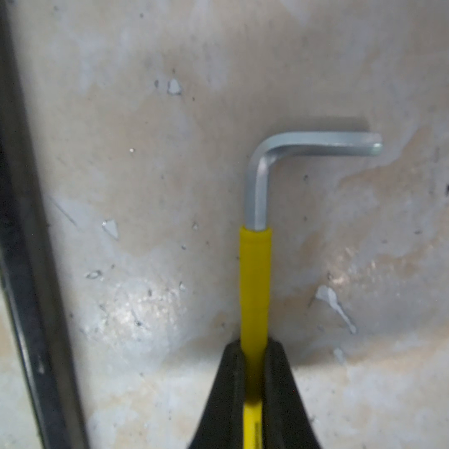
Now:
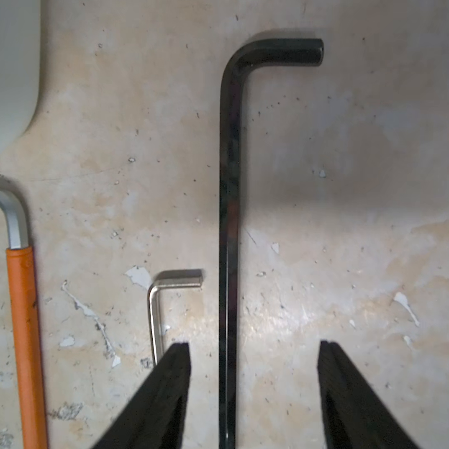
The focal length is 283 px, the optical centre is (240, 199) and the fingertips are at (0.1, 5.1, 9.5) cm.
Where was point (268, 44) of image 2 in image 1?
out of view
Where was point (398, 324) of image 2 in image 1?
[325, 333]
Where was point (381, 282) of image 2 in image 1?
[293, 271]
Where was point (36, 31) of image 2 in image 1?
out of view
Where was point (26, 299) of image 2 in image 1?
out of view
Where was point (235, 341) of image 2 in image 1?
[72, 380]
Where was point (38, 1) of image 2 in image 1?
out of view
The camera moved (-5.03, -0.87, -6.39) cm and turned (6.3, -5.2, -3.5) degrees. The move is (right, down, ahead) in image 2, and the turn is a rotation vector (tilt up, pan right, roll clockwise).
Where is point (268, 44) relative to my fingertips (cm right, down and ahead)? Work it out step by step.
In image 1: out of view, so can't triangulate
Depth by eye ~ 12.8 cm
Right of the camera ~ 1.3 cm
Down from the camera ~ -6.5 cm
From the fingertips = (right, down, depth) - fingertips = (1.3, -6.5, 12.8) - (0.1, 5.1, 9.5) = (1.2, -11.6, 3.3) cm
Between the fingers? no
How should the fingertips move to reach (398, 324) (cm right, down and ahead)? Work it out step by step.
In image 1: (325, 333)
Lens distortion: small
Corrected for the turn = (325, 333) rotated by (-6.3, 5.2, 3.5) degrees = (350, 385)
Parallax in y = 385 - 324 = 61 px
Pixels from centre = 385 - 199 = 186 px
Depth = (focal length * move down - pixels from centre * move ahead) / parallax = (283 * (-0.87) - 186 * (-6.39)) / 61 = (-246.21 - (-1188.54)) / 61 = 942.33 / 61 = 15.4 cm
Right of the camera ~ 8.6 cm
Down from the camera ~ 6.4 cm
From the fingertips = (right, down, depth) - fingertips = (8.6, 6.4, 15.4) - (0.1, 5.1, 9.5) = (8.5, 1.3, 5.9) cm
Between the fingers? no
